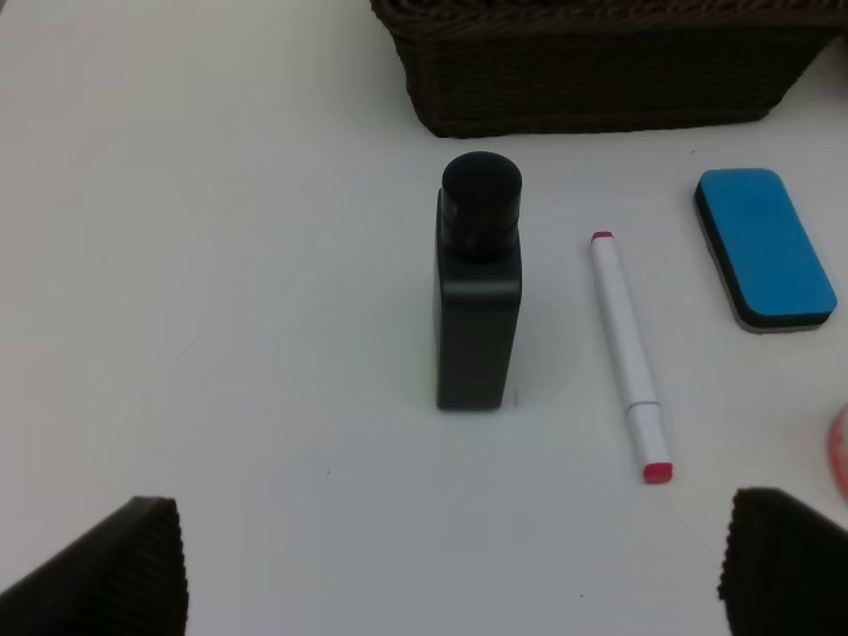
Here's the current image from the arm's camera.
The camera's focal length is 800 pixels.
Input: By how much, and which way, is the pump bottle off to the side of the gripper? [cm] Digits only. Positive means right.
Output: +1.7
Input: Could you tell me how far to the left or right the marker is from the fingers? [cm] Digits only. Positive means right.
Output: +10.0
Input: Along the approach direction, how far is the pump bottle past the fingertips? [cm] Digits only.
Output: 20.7
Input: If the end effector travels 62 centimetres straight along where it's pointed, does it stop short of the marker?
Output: no
